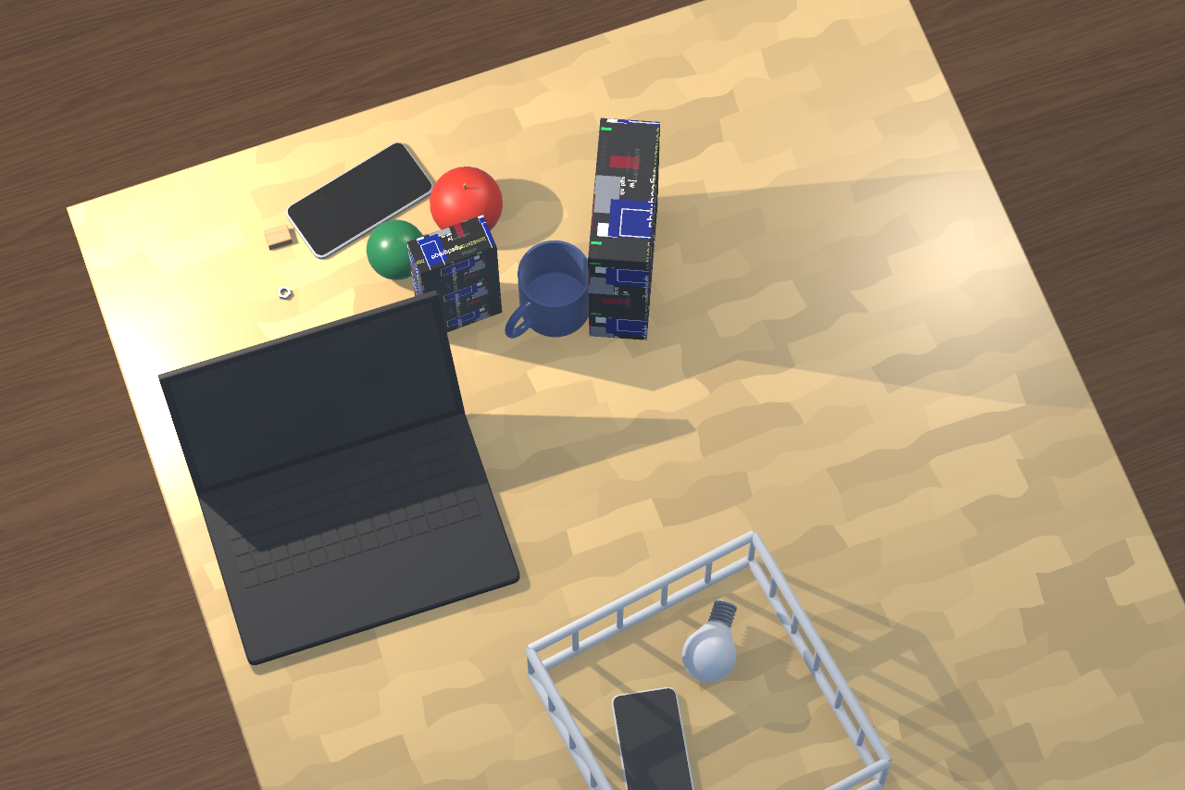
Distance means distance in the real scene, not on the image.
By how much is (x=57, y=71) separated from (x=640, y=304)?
4.700ft

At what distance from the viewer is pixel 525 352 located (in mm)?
3474

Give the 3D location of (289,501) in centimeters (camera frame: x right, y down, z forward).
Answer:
(-32.6, 11.5, 339.7)

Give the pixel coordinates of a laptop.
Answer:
(340,478)

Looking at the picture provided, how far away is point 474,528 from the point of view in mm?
3386

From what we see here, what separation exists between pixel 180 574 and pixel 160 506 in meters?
0.103

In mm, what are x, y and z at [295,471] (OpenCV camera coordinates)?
(-321, 83, 3410)

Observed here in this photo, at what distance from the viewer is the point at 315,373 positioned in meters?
3.326

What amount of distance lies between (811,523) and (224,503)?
632mm

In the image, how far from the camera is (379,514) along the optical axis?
3.391 m

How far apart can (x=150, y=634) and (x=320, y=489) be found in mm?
873

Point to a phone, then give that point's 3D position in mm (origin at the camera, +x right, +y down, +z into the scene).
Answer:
(359, 200), at (-261, -218, 3535)

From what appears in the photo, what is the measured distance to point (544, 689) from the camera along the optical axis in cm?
331.9

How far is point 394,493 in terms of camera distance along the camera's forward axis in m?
3.400

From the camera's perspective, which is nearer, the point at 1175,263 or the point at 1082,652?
the point at 1082,652

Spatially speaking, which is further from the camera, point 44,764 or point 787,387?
point 44,764

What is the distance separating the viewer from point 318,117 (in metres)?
4.480

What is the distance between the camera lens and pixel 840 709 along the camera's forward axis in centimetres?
330.8

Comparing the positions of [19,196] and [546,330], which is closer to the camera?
[546,330]
